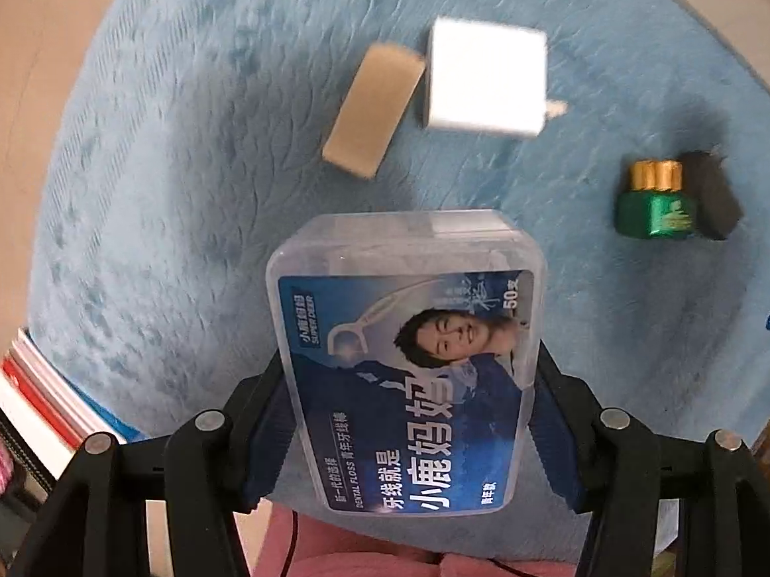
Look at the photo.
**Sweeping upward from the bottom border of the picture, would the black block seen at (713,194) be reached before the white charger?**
yes

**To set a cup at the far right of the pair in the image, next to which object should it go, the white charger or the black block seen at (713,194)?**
the black block

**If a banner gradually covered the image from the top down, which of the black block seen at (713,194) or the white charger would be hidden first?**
the white charger

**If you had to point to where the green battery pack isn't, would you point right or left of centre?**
left

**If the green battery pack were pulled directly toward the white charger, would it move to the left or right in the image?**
left

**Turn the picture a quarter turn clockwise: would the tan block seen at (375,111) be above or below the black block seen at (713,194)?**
above

